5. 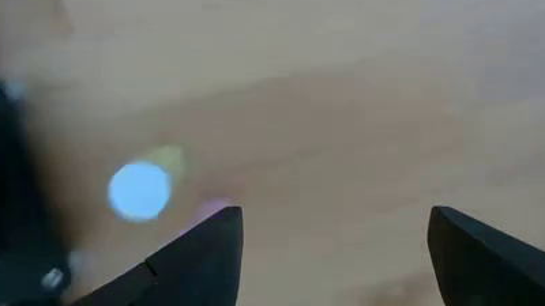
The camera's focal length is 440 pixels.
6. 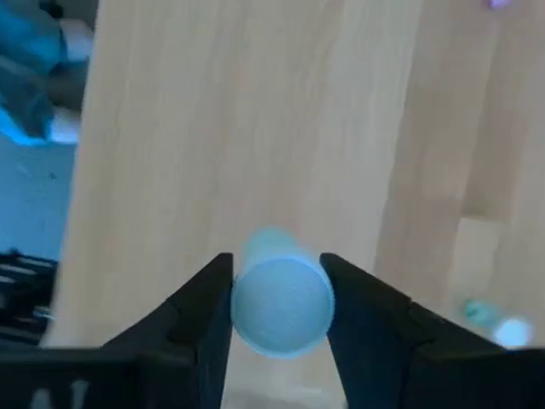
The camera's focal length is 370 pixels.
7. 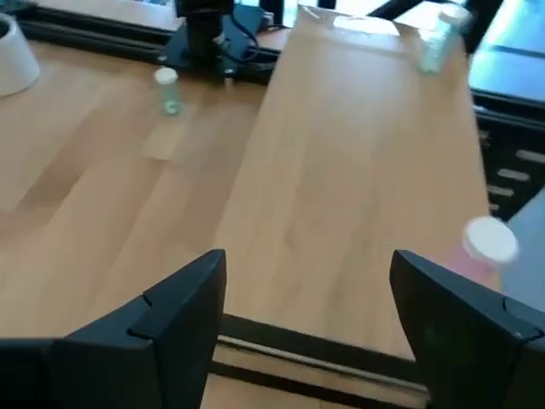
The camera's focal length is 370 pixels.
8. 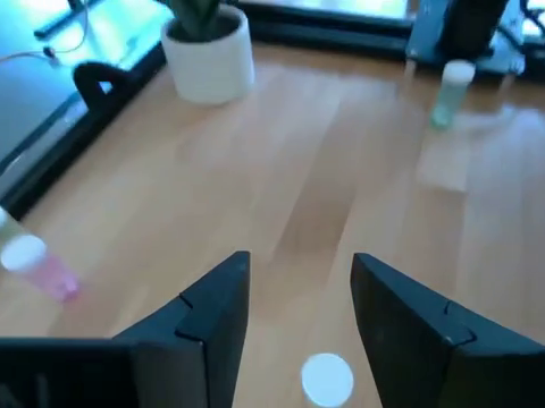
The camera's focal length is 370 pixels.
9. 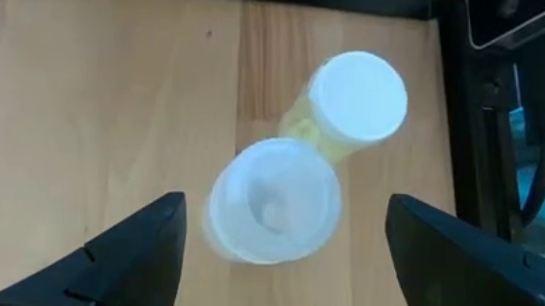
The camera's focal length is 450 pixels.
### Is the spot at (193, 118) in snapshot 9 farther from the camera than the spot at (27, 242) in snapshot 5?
no

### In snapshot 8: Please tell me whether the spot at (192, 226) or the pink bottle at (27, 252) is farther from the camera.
the spot at (192, 226)

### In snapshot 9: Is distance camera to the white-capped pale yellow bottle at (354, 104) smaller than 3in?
no

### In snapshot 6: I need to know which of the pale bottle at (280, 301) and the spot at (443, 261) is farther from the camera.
the spot at (443, 261)

